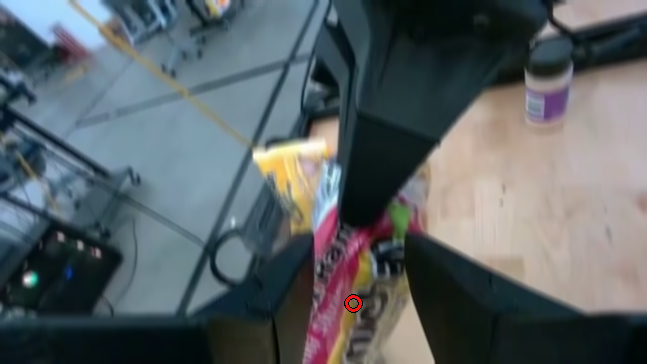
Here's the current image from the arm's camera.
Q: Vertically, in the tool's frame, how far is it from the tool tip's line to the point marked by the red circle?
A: 2.0 centimetres down.
